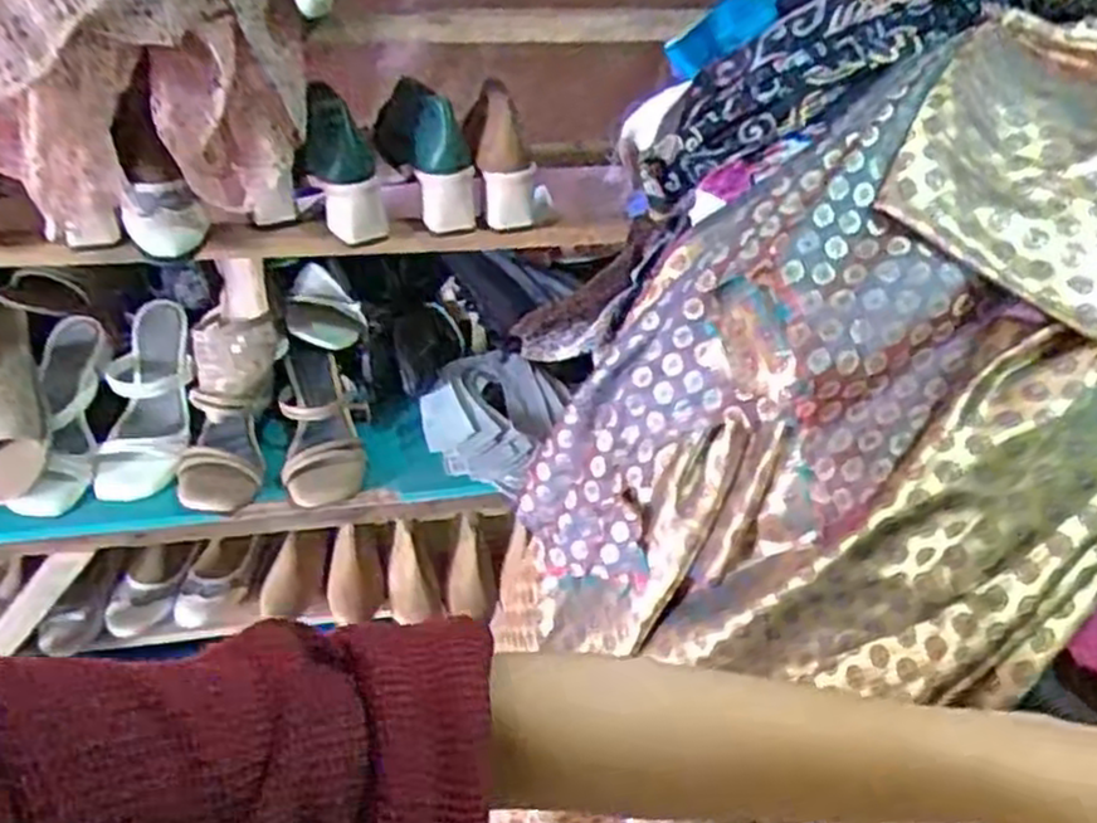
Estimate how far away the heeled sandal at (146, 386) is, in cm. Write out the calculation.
Endpoints: (157, 299), (135, 502)
Actual size ≈ 22.1 cm
Size in the image = √((157 − 135)² + (502 − 299)²) = 204 px
Focal length ≈ 930 px
Depth = focal length × actual size / size in the image = 930 × 22.1 / 204 = 100.8 cm
